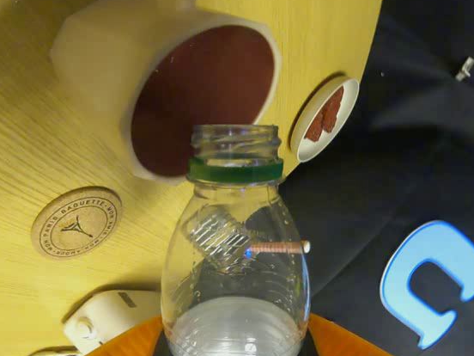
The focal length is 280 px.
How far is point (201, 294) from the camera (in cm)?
8.8
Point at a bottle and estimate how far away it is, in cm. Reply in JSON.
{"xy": [236, 289], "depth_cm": 8.6}
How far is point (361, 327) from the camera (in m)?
0.54
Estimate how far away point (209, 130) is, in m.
0.09
